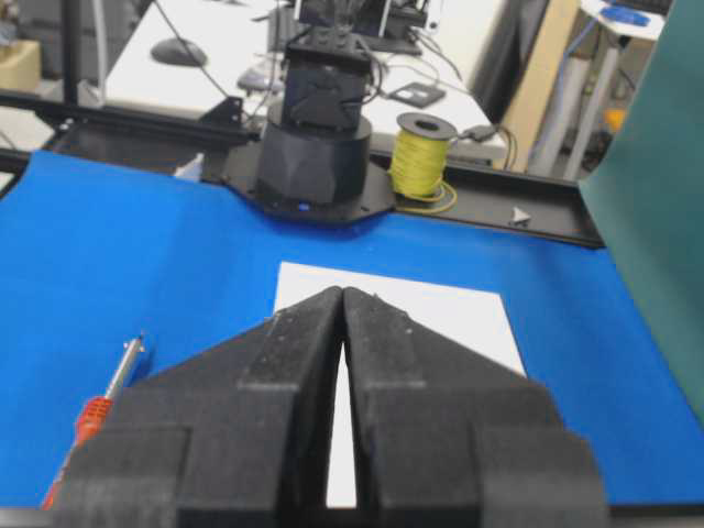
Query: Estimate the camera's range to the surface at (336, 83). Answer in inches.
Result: 25.6 inches
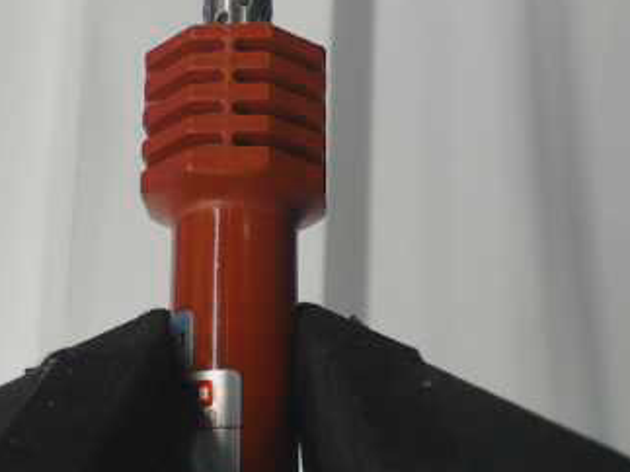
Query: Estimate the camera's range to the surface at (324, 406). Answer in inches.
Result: 4.9 inches
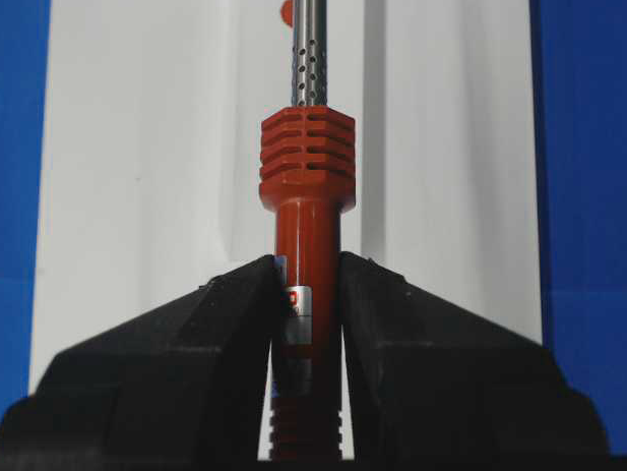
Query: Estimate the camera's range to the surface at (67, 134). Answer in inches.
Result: 11.5 inches
